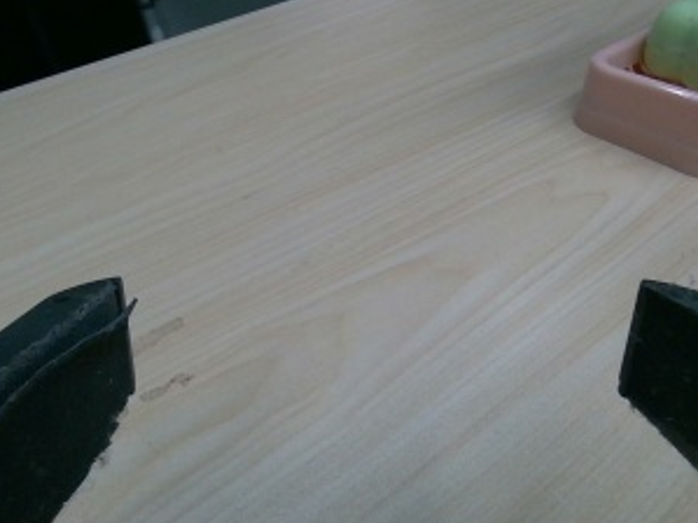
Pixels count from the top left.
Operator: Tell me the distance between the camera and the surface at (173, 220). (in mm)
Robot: Around 245 millimeters
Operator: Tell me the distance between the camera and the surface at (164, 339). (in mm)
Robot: Around 194 millimeters
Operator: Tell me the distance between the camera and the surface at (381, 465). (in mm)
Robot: Around 153 millimeters
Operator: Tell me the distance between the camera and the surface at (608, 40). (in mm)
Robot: Around 344 millimeters
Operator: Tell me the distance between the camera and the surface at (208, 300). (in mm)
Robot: Around 206 millimeters
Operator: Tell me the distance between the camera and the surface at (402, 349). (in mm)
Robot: Around 182 millimeters
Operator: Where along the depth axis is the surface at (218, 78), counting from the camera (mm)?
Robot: Around 358 millimeters
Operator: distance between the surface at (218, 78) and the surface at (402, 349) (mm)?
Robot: Around 264 millimeters
